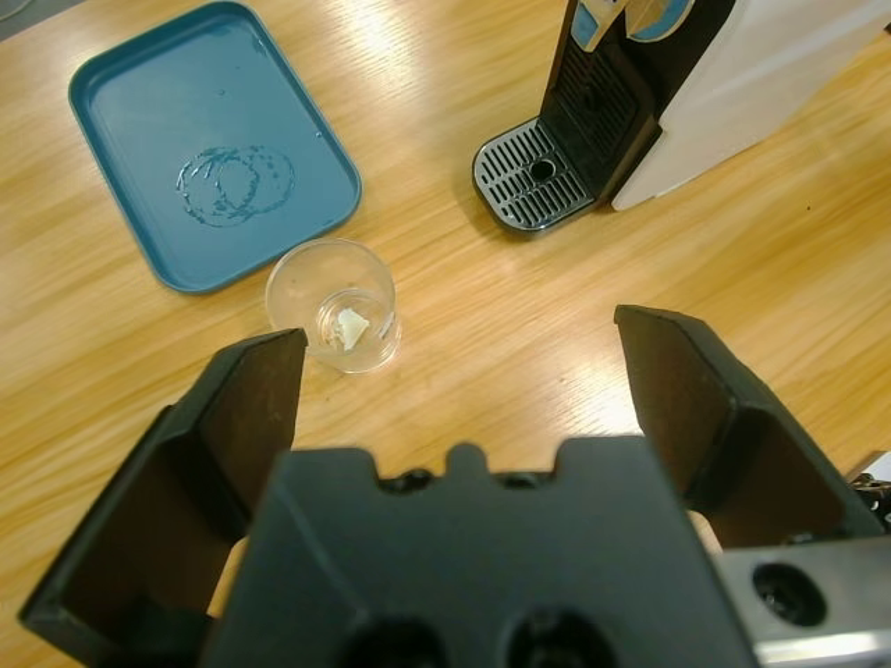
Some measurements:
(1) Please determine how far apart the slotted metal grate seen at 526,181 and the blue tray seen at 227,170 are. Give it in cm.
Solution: 23.9cm
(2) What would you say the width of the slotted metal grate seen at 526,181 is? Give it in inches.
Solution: 2.9in
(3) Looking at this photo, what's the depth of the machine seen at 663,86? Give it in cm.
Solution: 21.8cm
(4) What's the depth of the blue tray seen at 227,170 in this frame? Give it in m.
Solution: 0.331m
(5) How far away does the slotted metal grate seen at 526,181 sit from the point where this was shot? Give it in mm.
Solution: 319mm
